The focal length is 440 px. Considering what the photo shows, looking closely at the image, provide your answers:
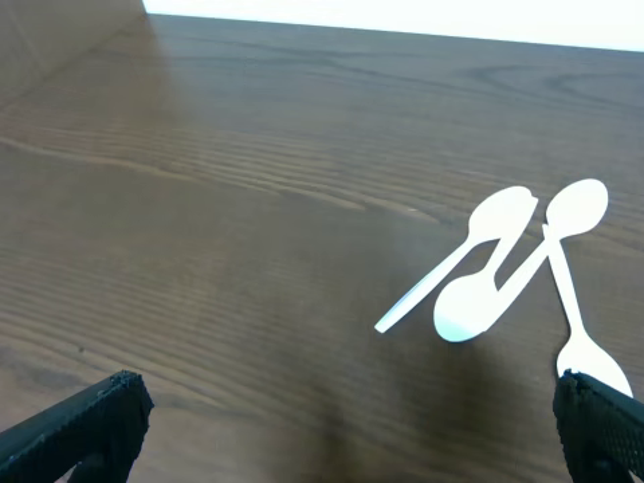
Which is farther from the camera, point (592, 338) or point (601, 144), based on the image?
point (601, 144)

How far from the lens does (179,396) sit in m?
0.269

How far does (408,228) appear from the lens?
34.3 cm

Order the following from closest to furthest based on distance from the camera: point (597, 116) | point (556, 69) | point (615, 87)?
1. point (597, 116)
2. point (615, 87)
3. point (556, 69)

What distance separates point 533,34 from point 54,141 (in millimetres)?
576

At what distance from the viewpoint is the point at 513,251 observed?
1.041 feet

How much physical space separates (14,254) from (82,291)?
0.084 m

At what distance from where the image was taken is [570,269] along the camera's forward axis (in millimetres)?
304

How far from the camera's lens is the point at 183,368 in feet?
0.921

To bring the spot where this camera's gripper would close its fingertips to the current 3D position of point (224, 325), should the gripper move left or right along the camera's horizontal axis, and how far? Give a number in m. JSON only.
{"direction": "left", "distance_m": 0.070}

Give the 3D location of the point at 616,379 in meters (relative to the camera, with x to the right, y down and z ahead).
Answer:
(0.174, 0.081, 0.246)

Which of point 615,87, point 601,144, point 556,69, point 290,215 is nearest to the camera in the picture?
point 290,215

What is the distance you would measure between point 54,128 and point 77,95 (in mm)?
66

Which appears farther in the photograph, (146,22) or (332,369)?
(146,22)

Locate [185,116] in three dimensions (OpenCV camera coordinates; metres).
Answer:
(-0.148, -0.137, 0.485)

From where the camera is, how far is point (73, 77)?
1.877 ft

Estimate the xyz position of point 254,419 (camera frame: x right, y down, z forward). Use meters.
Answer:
(-0.039, 0.103, 0.254)

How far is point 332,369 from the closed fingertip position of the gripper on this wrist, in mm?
182

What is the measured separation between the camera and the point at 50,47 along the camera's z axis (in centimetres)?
57.1

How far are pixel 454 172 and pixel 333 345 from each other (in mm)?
199

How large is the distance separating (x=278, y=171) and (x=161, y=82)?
0.802ft

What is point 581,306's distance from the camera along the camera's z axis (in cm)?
28.3

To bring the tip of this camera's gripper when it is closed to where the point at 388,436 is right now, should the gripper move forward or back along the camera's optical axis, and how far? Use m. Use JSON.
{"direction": "forward", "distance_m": 0.145}

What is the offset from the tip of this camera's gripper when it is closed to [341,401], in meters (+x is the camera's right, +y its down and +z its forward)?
(0.007, 0.061, 0.161)

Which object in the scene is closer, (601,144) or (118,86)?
(601,144)

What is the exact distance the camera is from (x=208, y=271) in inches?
13.08

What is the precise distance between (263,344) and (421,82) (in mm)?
358
